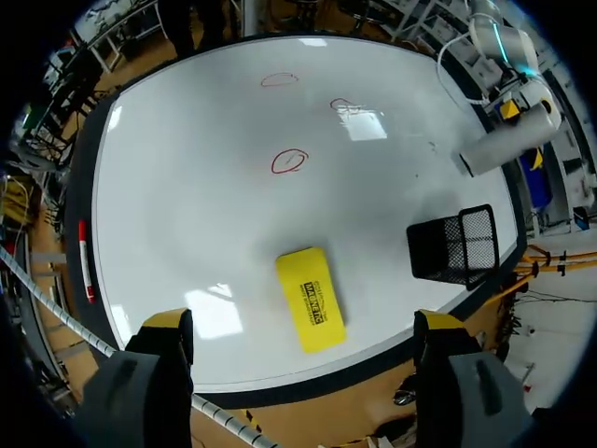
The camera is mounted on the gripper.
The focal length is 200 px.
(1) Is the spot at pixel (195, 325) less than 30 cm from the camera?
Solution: yes
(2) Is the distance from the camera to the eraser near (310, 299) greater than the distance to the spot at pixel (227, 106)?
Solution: no
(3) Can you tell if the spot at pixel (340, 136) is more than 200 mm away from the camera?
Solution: yes
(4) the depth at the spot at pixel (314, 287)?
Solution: 189 mm
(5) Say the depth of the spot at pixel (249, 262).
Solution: 209 mm
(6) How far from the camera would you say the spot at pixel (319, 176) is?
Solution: 229 mm
